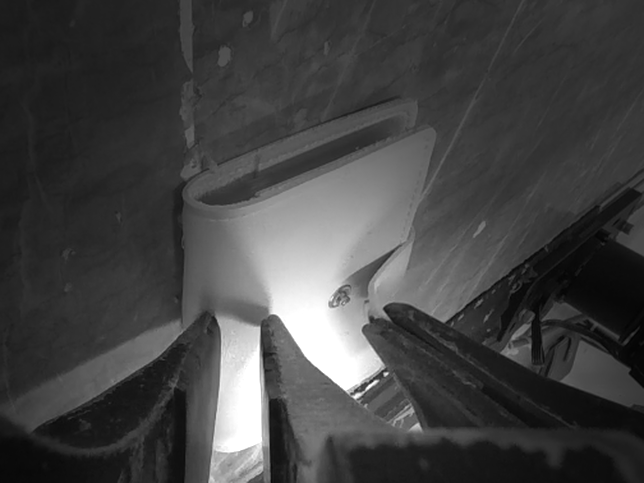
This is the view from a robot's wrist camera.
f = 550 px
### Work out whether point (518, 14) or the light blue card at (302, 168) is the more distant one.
Point (518, 14) is the farther one.

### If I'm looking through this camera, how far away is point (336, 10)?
Close to 130 millimeters.

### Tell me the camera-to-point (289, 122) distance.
Maybe 139 millimeters.

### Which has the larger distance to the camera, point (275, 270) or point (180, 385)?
Point (275, 270) lies farther out.

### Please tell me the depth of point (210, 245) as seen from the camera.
Depth: 126 millimeters.

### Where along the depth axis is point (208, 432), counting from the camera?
About 129 millimeters from the camera.

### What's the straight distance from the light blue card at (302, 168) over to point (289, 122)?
About 12 millimeters.

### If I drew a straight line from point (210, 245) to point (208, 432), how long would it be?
About 45 millimeters apart.

